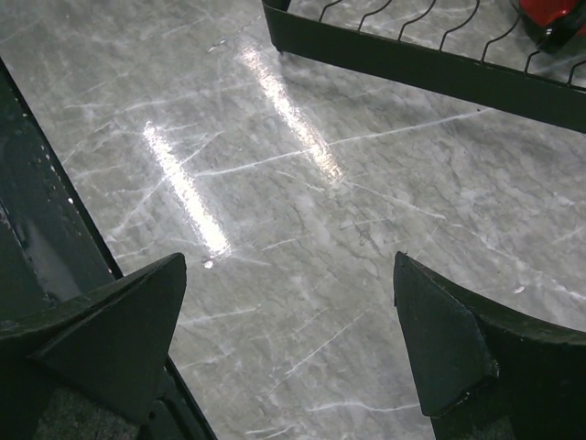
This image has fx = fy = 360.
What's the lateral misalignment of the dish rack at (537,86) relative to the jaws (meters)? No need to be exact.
Just about 0.17 meters to the right.
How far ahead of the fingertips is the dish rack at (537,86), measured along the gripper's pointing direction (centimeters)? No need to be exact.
Close to 15 centimeters.
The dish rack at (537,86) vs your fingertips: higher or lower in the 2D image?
The dish rack at (537,86) is higher in the 2D image.
